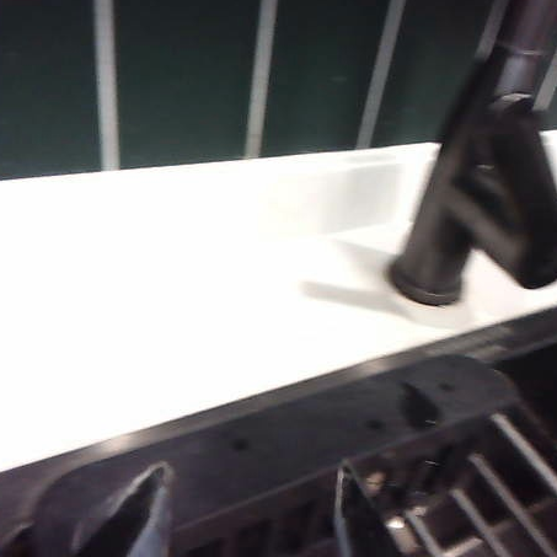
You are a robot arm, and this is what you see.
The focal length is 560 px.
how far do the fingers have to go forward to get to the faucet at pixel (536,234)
14.7cm.
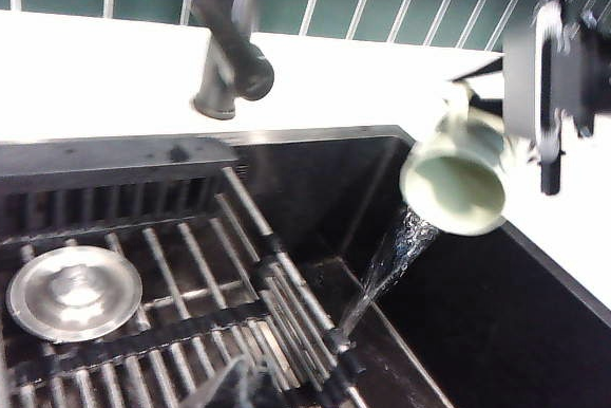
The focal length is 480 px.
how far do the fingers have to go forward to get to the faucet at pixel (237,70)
33.1cm.
